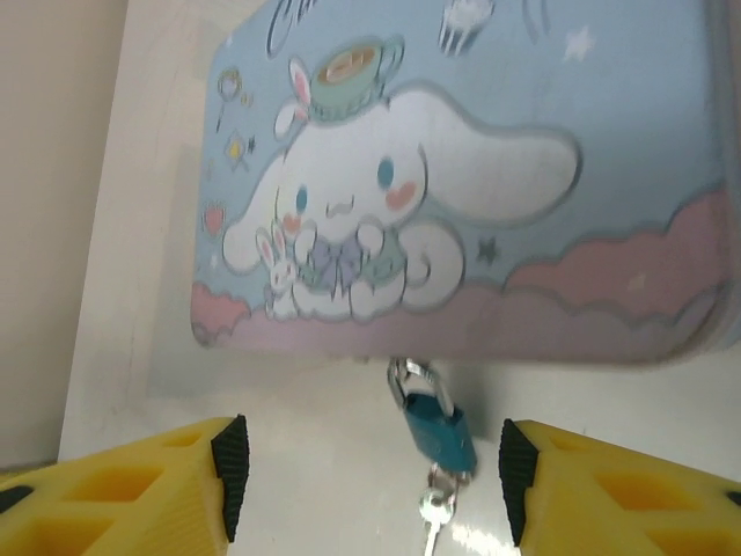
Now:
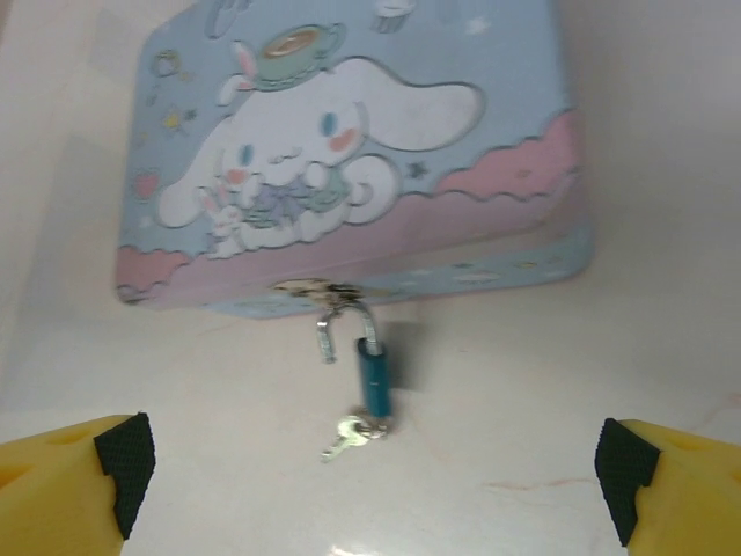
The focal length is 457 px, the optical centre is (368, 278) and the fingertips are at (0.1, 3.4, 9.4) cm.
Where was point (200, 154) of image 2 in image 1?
[259, 192]
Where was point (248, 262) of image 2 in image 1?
[302, 330]
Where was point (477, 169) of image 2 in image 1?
[569, 263]
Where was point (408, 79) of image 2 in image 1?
[480, 119]
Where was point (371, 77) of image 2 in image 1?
[434, 114]
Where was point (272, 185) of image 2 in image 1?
[326, 242]
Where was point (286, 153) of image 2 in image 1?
[340, 204]
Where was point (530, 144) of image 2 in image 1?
[650, 236]
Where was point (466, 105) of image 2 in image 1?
[556, 166]
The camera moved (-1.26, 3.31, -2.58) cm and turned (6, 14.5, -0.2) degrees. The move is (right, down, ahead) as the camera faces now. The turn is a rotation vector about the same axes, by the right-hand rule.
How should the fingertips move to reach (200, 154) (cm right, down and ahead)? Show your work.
Match in image 1: (259, 192)
Lens distortion: small
Without the rotation = (259, 192) rotated by (-6, -14.5, 0.2) degrees = (129, 234)
Parallax in y = 234 - 154 = 80 px
Pixels from centre = 234 - 278 = -44 px
Depth = (focal length * move down - pixels from centre * move ahead) / parallax = (457 * 3.31 - (-44) * (-2.58)) / 80 = (1512.67 - 113.52) / 80 = 1399.15 / 80 = 17.5 cm
Right of the camera = (x - centre x) * depth / focal length = (200 - 368) * 17.5 / 457 = -6.4 cm
Down from the camera = (y - centre y) * depth / focal length = (154 - 278) * 17.5 / 457 = -4.7 cm
Offset = (right, down, depth) - fingertips = (-6.4, -4.7, 17.5) - (0.1, 3.4, 9.4) = (-6.5, -8.1, 8.1) cm
Between the fingers? no
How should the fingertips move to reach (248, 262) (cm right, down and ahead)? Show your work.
Match in image 1: (302, 330)
Lens distortion: small
Without the rotation = (302, 330) rotated by (-6, -14.5, 0.2) degrees = (174, 385)
Parallax in y = 385 - 262 = 123 px
Pixels from centre = 385 - 278 = 107 px
Depth = (focal length * move down - pixels from centre * move ahead) / parallax = (457 * 3.31 - 107 * (-2.58)) / 123 = (1512.67 - (-276.06)) / 123 = 1788.73 / 123 = 14.5 cm
Right of the camera = (x - centre x) * depth / focal length = (248 - 368) * 14.5 / 457 = -3.8 cm
Down from the camera = (y - centre y) * depth / focal length = (262 - 278) * 14.5 / 457 = -0.5 cm
Offset = (right, down, depth) - fingertips = (-3.8, -0.5, 14.5) - (0.1, 3.4, 9.4) = (-3.9, -3.9, 5.1) cm
Between the fingers? no
